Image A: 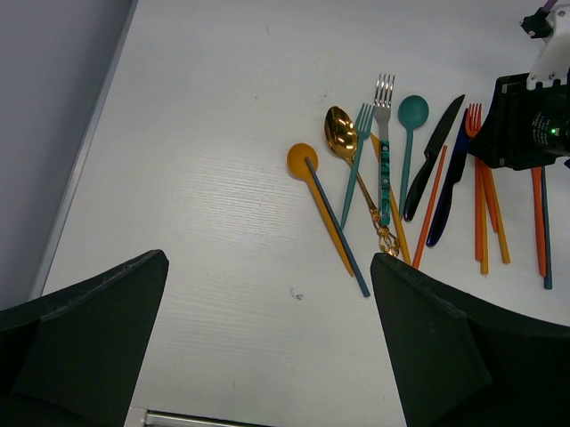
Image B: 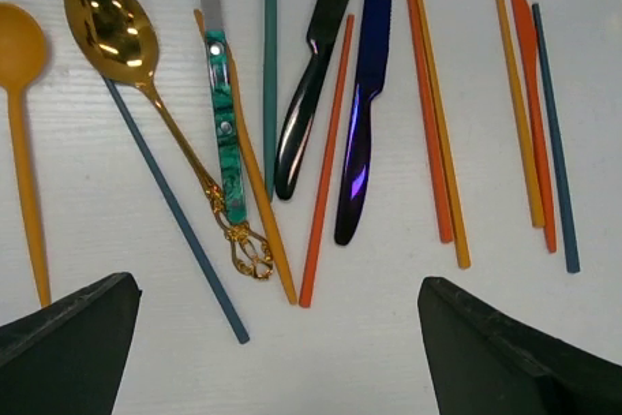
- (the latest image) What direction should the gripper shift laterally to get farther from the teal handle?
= right
